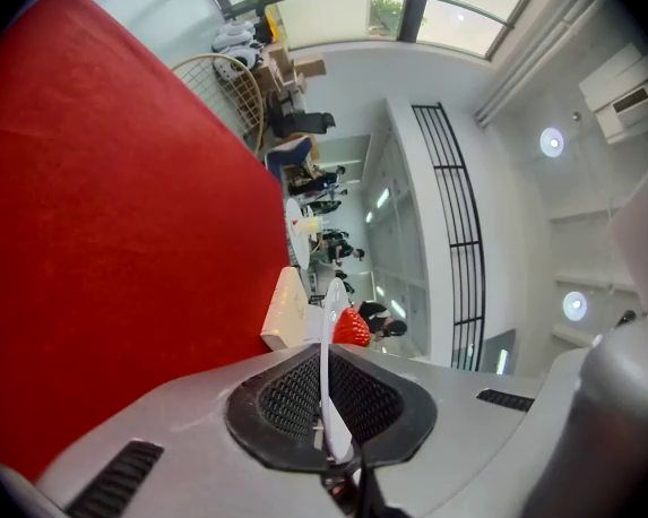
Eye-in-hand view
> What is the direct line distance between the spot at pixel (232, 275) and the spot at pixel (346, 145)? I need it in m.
4.977 m
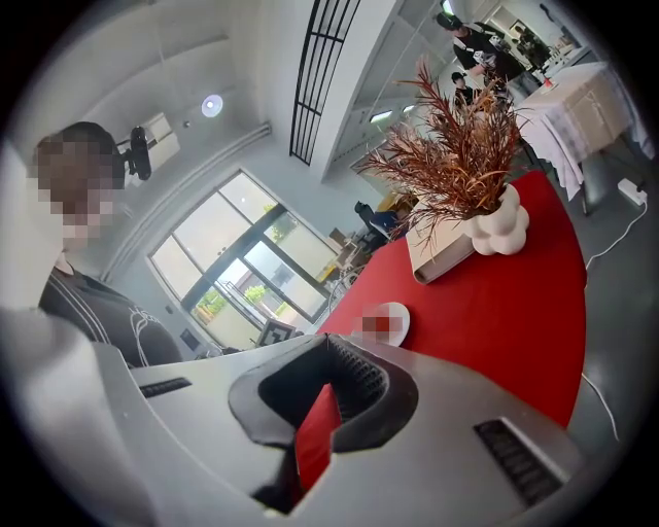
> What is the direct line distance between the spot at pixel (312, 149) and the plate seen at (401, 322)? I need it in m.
4.176 m
